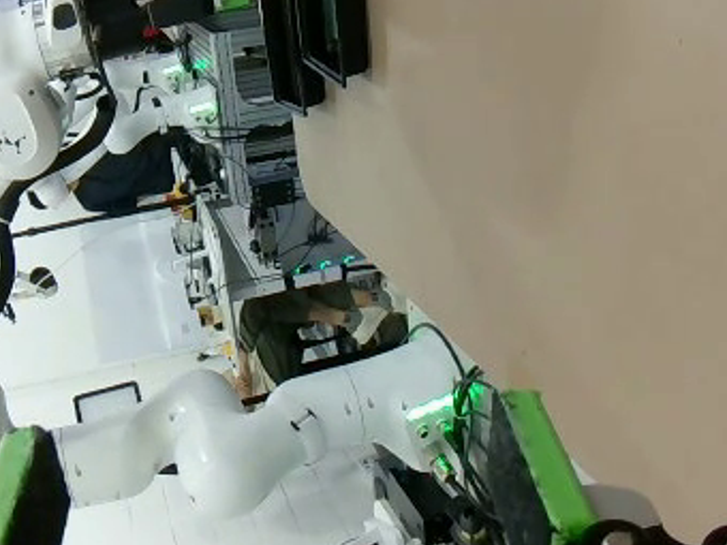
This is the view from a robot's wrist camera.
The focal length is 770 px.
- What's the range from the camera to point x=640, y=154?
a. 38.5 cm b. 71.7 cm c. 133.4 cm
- a
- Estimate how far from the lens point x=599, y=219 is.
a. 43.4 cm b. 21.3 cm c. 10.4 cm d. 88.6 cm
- a
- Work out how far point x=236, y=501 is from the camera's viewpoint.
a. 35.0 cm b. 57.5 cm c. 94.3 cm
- c
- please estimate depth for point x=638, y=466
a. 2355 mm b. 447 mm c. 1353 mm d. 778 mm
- b
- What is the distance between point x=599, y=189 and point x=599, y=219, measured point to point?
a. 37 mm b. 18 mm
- b
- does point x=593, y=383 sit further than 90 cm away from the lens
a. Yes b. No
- b
